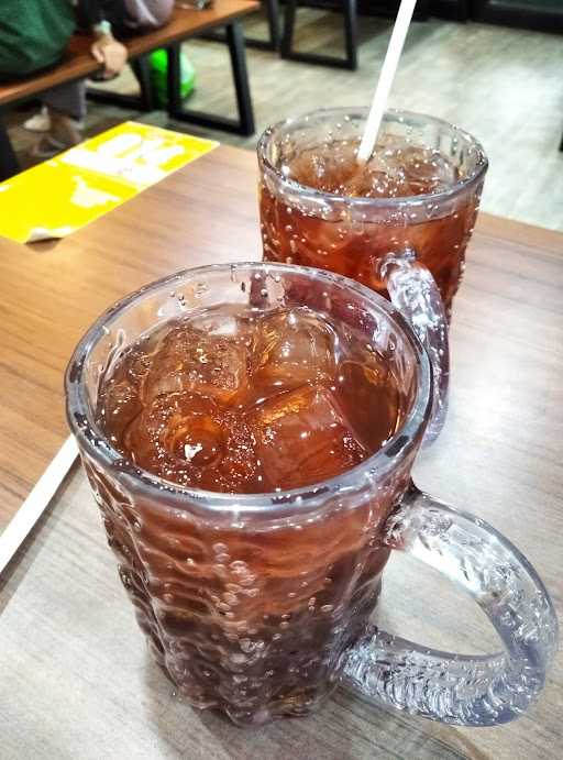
- Work out how long the glass mug at pixel <306, 543> is. A rough figure will do. Answer in a sentence.
- It's 15 centimeters long.
- How broad is the glass mug at pixel <306, 543>? A rough figure will do. Tell me briefly.
- Roughly 10 centimeters.
- What does the brown beverage at pixel <251, 447> measure across? A rough figure will do. Tell me briefly.
- Roughly 9 centimeters.
- What's the range from the camera to the glass mug at pixel <306, 543>? A rough figure will do. Tell me briefly.
- Maybe 27 centimeters.
- need distance the glass mug at pixel <306, 543> to the ice cube at pixel <196, 444>
A rough figure will do. Tell me briefly.
- approx 5 centimeters
- Would you say the ice cube at pixel <196, 444> is wider than 1 centimeter?
- Yes
